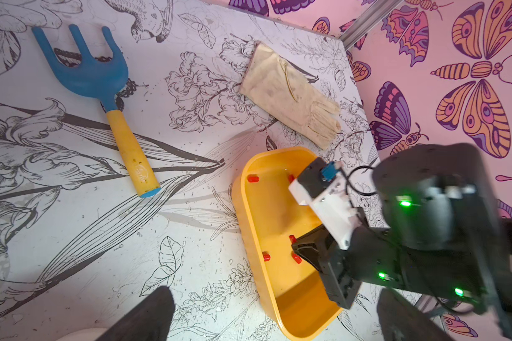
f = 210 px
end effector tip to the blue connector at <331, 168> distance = 15.3 centimeters.
